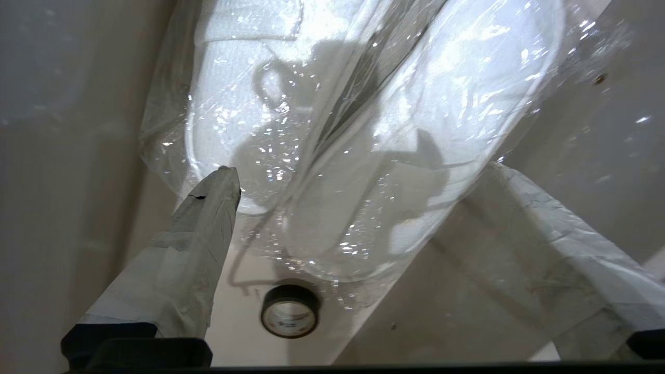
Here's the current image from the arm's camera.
As the crow flies, the surface at <274, 38> to the surface at <331, 184> is 11.4 centimetres.
The range from the camera to the surface at <274, 27> is 20.8 centimetres.
For the surface at <438, 187> versus the surface at <274, 38>, closer to the camera is the surface at <274, 38>.
The surface at <179, 88> has a depth from the camera of 26.5 centimetres.
From the viewpoint of this photo, the surface at <598, 136> is 26.0 centimetres away.
